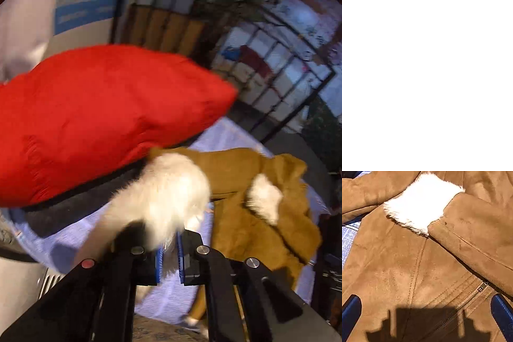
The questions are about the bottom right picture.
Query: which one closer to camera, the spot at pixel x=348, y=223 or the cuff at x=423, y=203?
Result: The cuff at x=423, y=203
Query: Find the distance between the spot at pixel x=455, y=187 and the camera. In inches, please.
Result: 12.2 in
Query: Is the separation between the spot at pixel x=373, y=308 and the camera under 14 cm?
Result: No
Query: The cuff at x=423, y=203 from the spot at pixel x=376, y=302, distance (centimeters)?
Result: 20.5 cm
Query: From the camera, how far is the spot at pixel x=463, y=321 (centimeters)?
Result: 24.0 cm
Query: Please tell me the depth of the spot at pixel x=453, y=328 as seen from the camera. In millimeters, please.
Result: 238 mm
